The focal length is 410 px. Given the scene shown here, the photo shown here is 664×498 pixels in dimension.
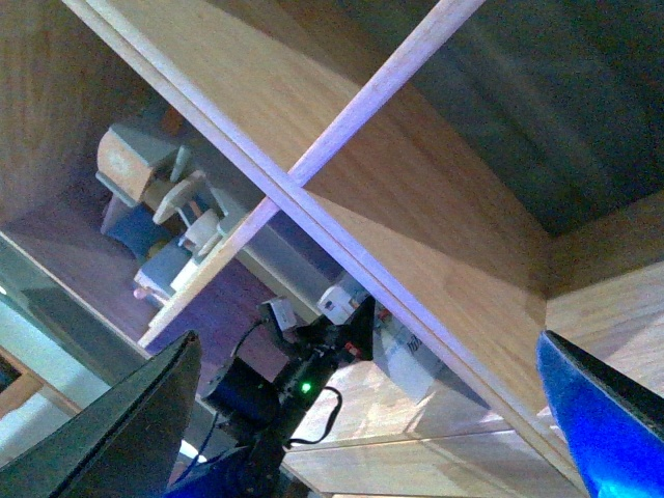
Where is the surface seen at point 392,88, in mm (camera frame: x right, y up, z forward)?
(39, 106, 265)

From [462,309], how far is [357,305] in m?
0.143

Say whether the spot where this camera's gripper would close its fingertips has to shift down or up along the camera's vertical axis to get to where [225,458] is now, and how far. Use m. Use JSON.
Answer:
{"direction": "down", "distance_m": 0.183}

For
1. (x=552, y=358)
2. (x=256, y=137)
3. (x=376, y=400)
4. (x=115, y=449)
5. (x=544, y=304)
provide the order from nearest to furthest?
(x=115, y=449) < (x=552, y=358) < (x=256, y=137) < (x=544, y=304) < (x=376, y=400)

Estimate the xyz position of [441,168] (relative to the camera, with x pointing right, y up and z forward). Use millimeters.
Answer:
(134, 104, 505)

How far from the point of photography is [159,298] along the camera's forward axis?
0.789 metres

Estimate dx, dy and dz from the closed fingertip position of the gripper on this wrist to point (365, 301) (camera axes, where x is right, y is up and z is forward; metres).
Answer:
(0.034, -0.037, 0.416)

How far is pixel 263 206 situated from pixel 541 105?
0.493 metres

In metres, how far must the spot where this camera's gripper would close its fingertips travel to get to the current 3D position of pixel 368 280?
0.288

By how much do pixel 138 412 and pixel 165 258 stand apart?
0.764 m

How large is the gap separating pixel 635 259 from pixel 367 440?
1.377 ft

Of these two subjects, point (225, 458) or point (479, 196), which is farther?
point (479, 196)

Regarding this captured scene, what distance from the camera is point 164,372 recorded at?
0.267 ft

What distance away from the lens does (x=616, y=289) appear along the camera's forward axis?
43.9 cm

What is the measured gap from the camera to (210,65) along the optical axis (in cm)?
35.8

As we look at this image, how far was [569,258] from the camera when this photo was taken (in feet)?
1.769

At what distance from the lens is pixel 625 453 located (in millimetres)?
75

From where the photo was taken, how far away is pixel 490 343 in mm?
412

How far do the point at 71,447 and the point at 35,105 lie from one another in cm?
67.7

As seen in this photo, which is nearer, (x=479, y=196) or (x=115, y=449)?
(x=115, y=449)

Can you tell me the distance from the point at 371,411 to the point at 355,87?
1.548 feet

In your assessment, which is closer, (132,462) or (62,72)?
(132,462)

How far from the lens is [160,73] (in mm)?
343

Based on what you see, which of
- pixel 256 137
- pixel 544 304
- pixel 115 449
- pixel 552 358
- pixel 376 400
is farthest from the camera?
pixel 376 400

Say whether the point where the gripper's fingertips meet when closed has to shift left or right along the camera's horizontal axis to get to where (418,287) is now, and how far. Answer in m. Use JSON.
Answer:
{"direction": "right", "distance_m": 0.073}

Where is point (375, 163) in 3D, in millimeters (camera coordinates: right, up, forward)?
(45, 94, 431)

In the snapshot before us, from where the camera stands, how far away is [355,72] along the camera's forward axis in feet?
1.596
